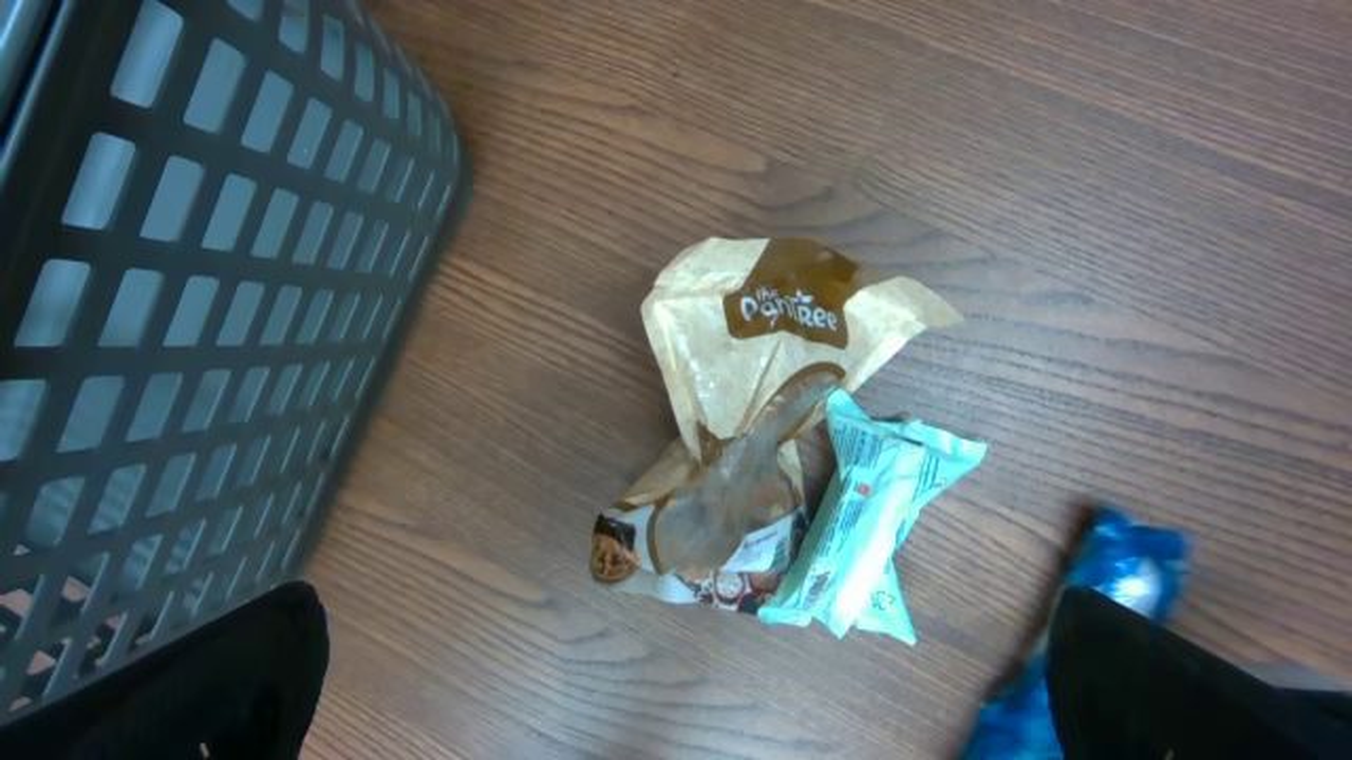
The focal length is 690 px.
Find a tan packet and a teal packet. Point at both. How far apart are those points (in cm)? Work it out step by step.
Tan packet: pixel (772, 315), depth ≈ 31.2 cm
Teal packet: pixel (903, 461), depth ≈ 33.3 cm
Difference in the image plane ≈ 9.6 cm
Depth difference = 33.3 − 31.2 = 2.1 cm
Distance = √(difference in the image plane² + depth difference²) = √(9.6² + 2.1²) = 9.8 cm
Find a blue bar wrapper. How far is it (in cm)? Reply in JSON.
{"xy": [1129, 566], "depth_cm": 34.4}
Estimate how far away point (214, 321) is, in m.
0.238
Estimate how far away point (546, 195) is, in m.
0.404
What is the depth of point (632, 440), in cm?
39.9
